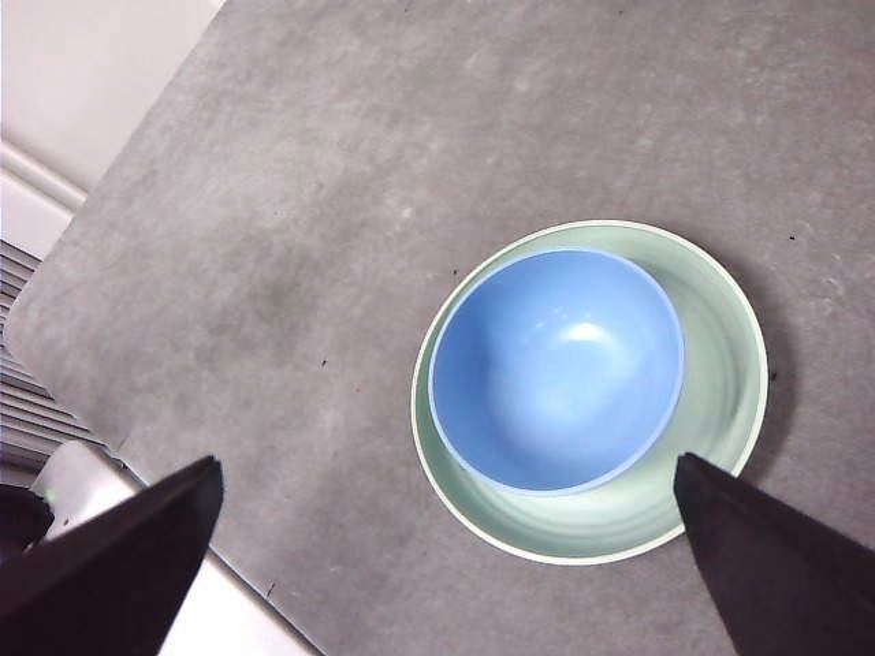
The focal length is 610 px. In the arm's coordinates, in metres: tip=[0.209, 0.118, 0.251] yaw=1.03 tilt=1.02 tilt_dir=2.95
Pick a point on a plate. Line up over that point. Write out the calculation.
Plate: at (718, 328)
Going straight down, the gripper lands at: (680, 612)
Gap right in the image ≈ 0.048 m
Gap up in the image ≈ 0.140 m
Image right, in the arm's axes = (cos(yaw), sin(yaw)) = (cos(1.03), sin(1.03)) = (0.515, 0.857)
Image up, in the arm's axes = (-sin(yaw), cos(yaw)) = (-0.857, 0.515)
Move = gap right · image right + gap up · image up = 0.048 · (0.515, 0.857) + 0.140 · (-0.857, 0.515) = (-0.095, 0.113) m
Goal = tip + move = (0.209, 0.118) + (-0.095, 0.113) = (0.114, 0.231) m
Length of the move = √((-0.095)² + 0.113²) = 0.148 m
Lined up already (within 0.02 m)? 0.148 ≥ 0.02, so no
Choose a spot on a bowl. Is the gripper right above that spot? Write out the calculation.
Bowl: at (558, 369)
Going straight down, the gripper lands at: (680, 612)
Gap right in the image ≈ -0.044 m
Gap up in the image ≈ 0.136 m
Image right, in the arm's axes = (cos(yaw), sin(yaw)) = (cos(1.03), sin(1.03)) = (0.515, 0.857)
Image up, in the arm's axes = (-sin(yaw), cos(yaw)) = (-0.857, 0.515)
Move = gap right · image right + gap up · image up = -0.044 · (0.515, 0.857) + 0.136 · (-0.857, 0.515) = (-0.139, 0.032) m
Goal = tip + move = (0.209, 0.118) + (-0.139, 0.032) = (0.070, 0.150) m
Length of the move = √((-0.139)² + 0.032²) = 0.143 m
Lined up (within 0.02 m)? 0.143 ≥ 0.02, so no
